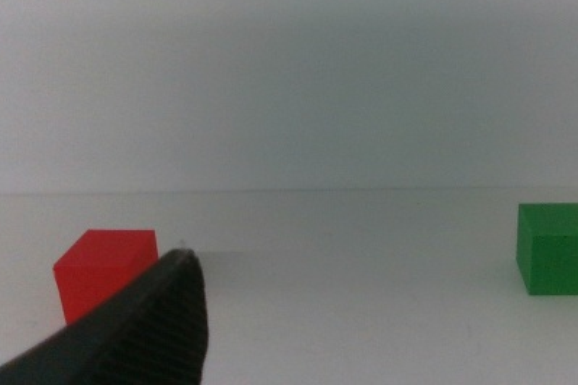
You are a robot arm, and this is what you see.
remaining gripper advance to the red cube, in cm? Round it.
Answer:
29
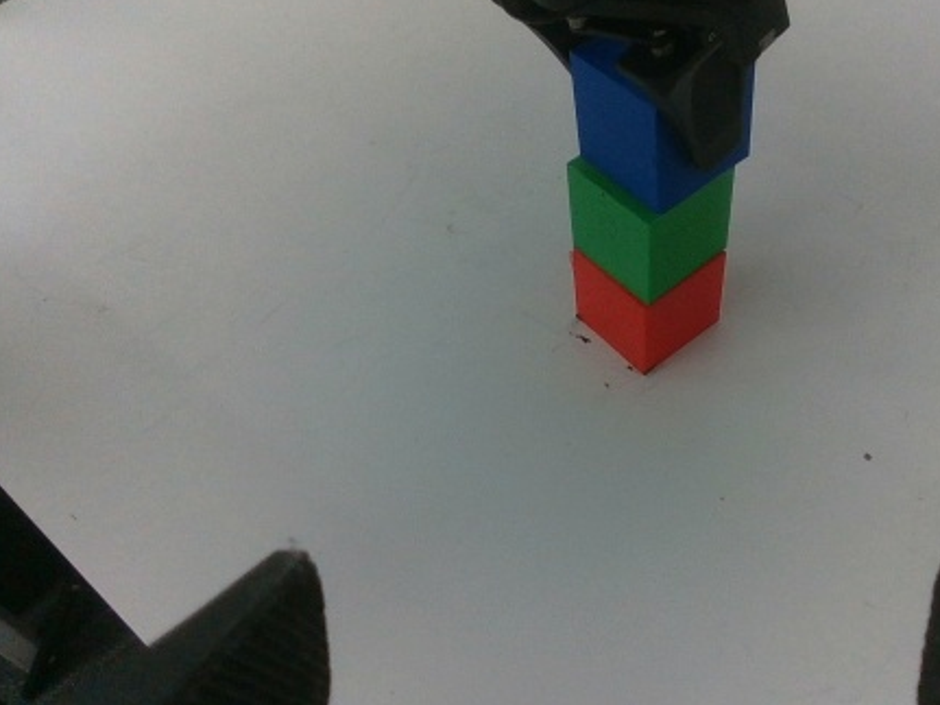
remaining gripper advance to the blue cube, in cm? Round it.
Answer:
27
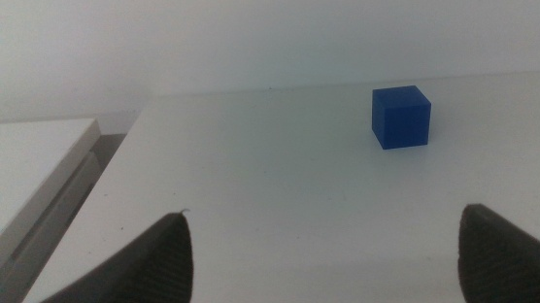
remaining gripper advance to the blue cube, in cm? Round it.
Answer:
33
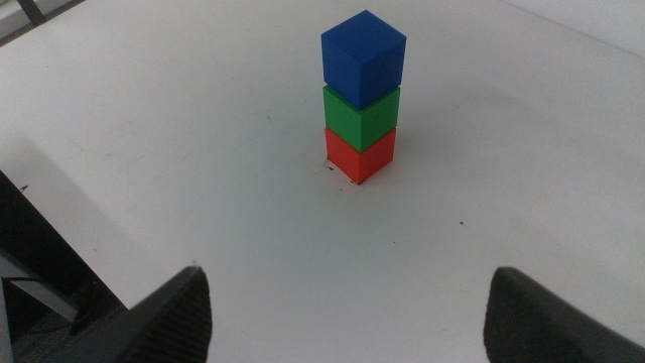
remaining gripper advance to the blue cube, in cm? Round it.
Answer:
27
